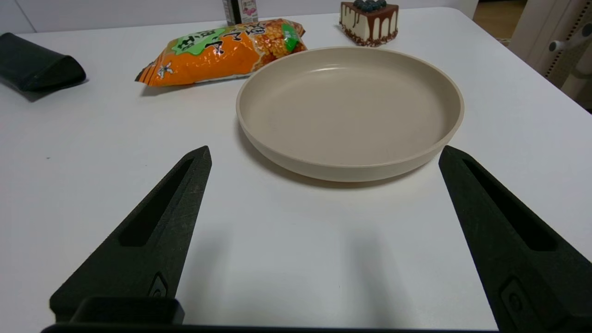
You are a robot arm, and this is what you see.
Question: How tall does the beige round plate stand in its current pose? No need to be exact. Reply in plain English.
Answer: It's 28 millimeters tall.

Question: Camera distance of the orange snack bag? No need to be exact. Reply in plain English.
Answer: Depth: 361 millimeters.

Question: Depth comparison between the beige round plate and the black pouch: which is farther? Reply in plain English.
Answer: Farther: the black pouch

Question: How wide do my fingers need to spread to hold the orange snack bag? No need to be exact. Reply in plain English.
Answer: I'd say 63 millimeters.

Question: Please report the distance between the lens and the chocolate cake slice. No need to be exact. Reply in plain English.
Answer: Depth: 418 millimeters.

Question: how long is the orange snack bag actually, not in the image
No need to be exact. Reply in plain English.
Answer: My estimate is 195 millimeters.

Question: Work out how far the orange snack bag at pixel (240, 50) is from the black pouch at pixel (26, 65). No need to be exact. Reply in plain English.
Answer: Around 279 millimeters.

